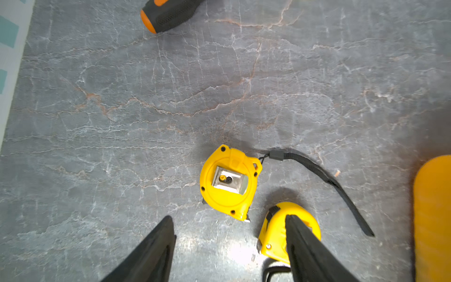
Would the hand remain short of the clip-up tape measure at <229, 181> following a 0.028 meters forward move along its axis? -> Yes
